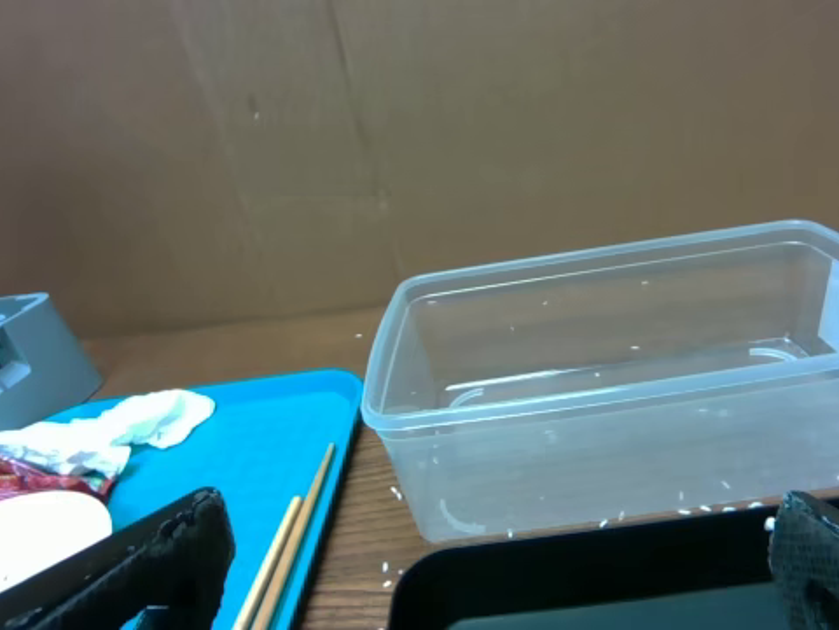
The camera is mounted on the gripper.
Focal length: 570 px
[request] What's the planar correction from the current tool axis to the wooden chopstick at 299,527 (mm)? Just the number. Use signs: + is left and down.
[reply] +122, +191
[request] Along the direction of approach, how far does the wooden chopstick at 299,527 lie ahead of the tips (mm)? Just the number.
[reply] 186
